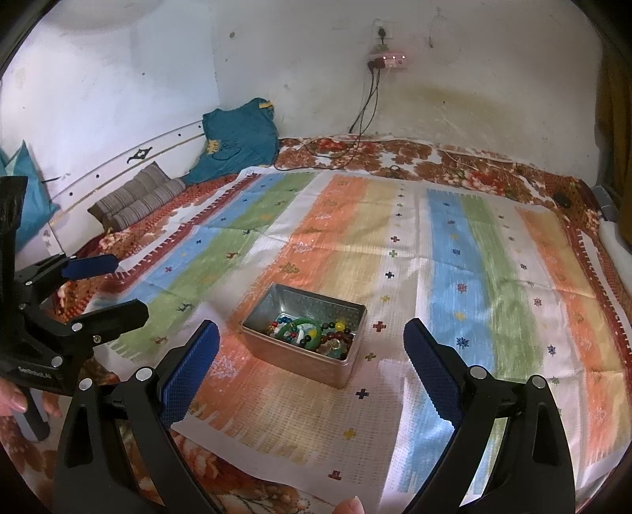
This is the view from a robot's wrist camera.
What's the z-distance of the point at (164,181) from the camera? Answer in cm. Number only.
84.7
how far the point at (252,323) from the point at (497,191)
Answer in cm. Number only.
90.2
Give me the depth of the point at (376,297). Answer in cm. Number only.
39.4
